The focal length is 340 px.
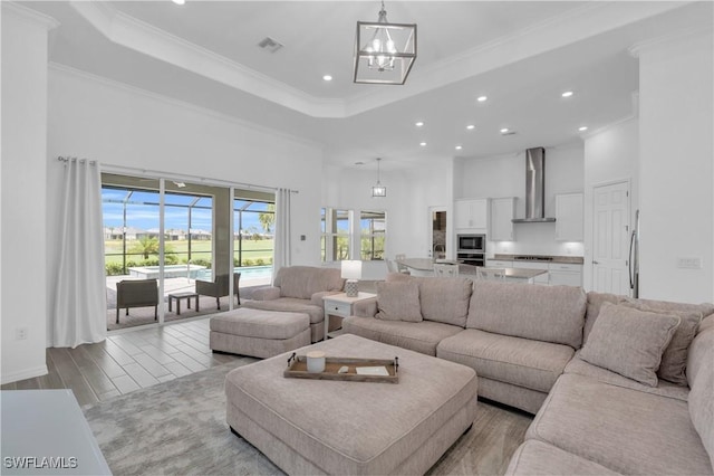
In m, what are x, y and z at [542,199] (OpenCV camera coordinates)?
(4.09, -0.85, 7.45)

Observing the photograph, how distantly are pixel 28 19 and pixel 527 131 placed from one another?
6.95 meters

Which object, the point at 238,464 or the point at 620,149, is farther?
the point at 620,149

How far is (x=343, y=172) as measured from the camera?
9.52 metres

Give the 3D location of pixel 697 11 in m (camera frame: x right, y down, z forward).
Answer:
(2.94, -1.95, 2.92)

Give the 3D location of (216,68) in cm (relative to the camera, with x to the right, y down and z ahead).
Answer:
(-177, -214, 428)

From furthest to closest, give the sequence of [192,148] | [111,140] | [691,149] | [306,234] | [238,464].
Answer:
[306,234]
[192,148]
[111,140]
[691,149]
[238,464]

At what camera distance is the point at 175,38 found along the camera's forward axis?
3840mm

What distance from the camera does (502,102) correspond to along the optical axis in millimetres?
4883

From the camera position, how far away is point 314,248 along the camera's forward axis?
700 centimetres

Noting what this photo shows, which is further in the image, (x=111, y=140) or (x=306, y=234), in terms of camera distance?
(x=306, y=234)

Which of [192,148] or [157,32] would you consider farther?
[192,148]

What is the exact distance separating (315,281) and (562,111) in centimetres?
461

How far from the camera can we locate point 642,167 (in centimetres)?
344

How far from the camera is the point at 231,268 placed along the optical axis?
19.0 feet

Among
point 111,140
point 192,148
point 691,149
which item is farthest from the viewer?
point 192,148

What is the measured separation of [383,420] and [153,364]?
9.44 feet

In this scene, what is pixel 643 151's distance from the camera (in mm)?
3406

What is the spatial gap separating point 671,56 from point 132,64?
567 cm

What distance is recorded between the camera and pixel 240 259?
609cm

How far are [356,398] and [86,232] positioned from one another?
13.4 ft

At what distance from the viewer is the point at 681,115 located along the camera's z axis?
10.5 ft

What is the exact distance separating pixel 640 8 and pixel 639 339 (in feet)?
9.69
